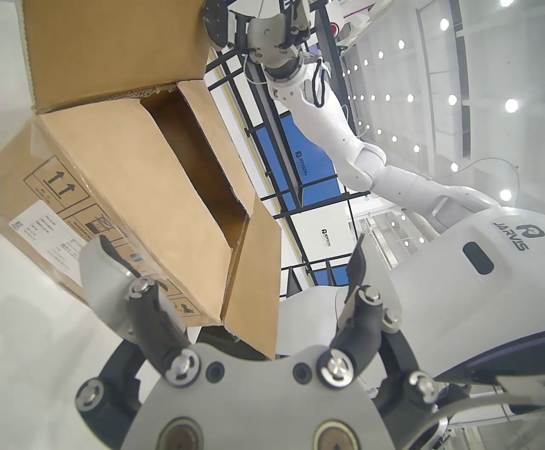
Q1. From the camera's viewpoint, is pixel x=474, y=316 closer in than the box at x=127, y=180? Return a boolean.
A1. False

